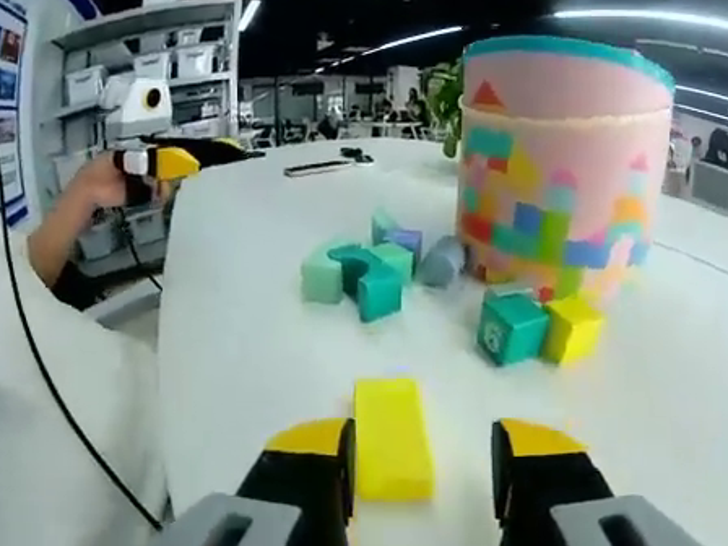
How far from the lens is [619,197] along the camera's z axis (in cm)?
18.6

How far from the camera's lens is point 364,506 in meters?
0.111

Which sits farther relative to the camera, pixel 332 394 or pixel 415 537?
pixel 332 394

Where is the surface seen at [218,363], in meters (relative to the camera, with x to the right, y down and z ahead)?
(-0.091, 0.055, 0.193)

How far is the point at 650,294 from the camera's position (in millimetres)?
234

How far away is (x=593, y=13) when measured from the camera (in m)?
2.347

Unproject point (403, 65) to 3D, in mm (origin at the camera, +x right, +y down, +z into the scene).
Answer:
(612, -3764, 5358)

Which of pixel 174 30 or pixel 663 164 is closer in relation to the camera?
pixel 663 164

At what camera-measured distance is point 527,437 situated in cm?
8.5

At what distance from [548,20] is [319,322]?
4992mm

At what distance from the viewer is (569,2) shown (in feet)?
7.931

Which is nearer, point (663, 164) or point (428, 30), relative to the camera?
point (663, 164)

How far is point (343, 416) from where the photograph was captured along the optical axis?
0.512 feet

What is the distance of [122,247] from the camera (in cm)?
228.5

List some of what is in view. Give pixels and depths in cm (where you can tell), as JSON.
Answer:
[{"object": "cable", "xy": [43, 361]}, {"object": "pink-and-teal toy bucket", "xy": [561, 166], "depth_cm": 19.3}, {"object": "yellow cube", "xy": [572, 330], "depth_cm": 16.2}, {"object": "flat yellow block", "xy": [392, 437], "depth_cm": 12.3}, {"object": "green cube", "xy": [514, 330], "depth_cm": 16.8}]

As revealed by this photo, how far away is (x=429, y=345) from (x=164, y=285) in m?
0.251

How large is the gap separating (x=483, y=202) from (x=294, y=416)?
0.675ft

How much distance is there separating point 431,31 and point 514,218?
5.513 m
